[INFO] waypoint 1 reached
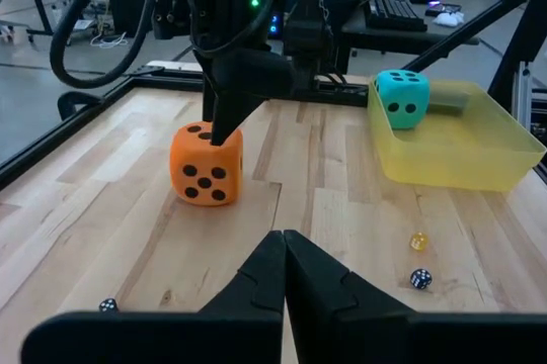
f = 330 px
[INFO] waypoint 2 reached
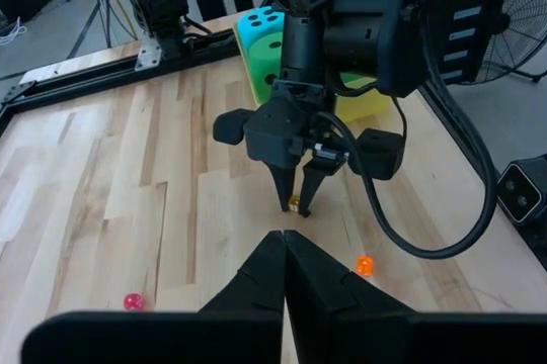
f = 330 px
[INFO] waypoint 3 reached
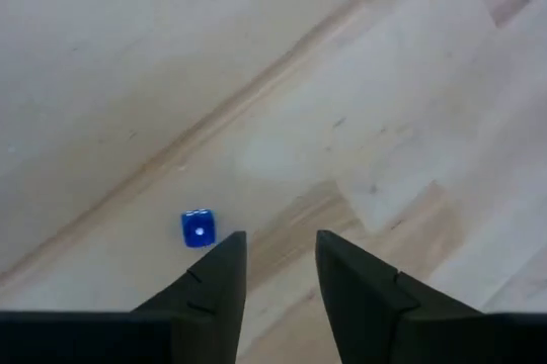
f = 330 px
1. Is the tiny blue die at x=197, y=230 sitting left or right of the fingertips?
Left for the tiny blue die at x=197, y=230.
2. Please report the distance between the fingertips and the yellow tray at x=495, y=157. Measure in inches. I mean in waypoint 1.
My estimate: 16.4 inches.
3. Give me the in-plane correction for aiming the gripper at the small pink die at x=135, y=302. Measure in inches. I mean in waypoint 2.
Shift 5.3 inches left and 6.8 inches down.
